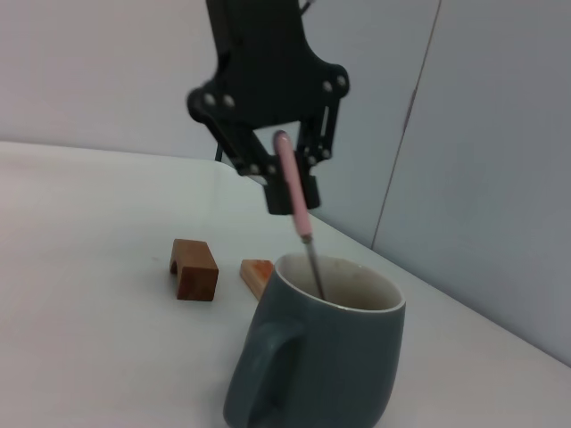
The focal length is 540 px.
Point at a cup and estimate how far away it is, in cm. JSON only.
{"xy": [318, 363], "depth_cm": 28.1}
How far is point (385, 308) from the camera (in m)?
0.320
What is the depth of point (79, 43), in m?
0.777
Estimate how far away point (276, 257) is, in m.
0.569
